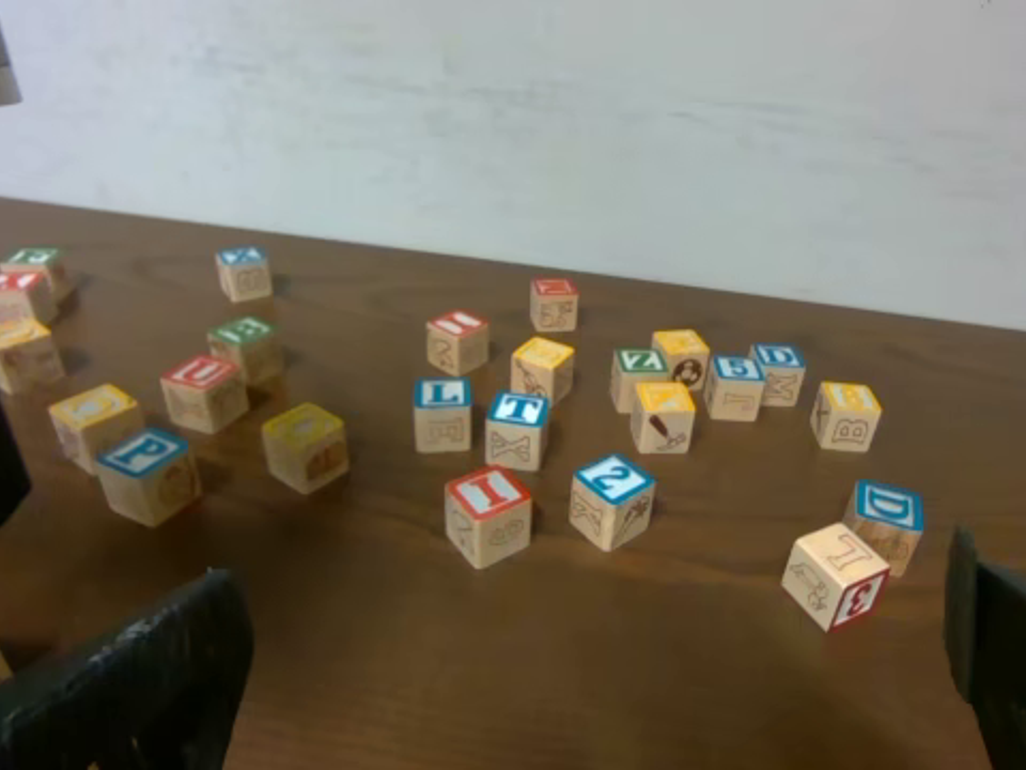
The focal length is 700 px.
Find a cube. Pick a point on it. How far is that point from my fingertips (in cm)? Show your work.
Where the fingertips would meet: pixel (590, 637), depth ≈ 9.5 cm
Cube: pixel (838, 570), depth ≈ 29.8 cm
Forward = object depth - fingertip depth = 29.8 - 9.5 = 20.3 cm
Right of the fingertips ≈ 10.7 cm
Down from the fingertips ≈ 4.6 cm
Distance = √(forward² + right² + down²) = √(20.3² + 10.7² + 4.6²) = 23.4 cm
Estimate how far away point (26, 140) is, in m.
0.622
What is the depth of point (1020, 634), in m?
0.082
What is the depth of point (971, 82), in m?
0.512
